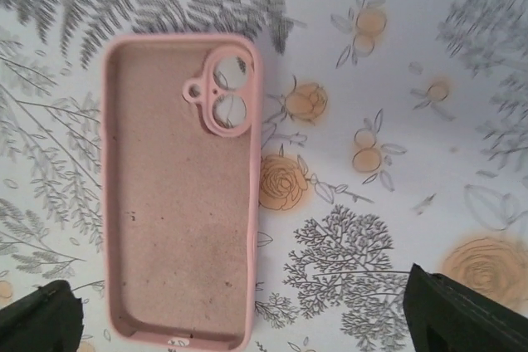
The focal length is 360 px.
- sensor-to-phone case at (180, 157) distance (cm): 17.7
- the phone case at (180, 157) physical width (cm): 7.9
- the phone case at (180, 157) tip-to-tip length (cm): 15.8
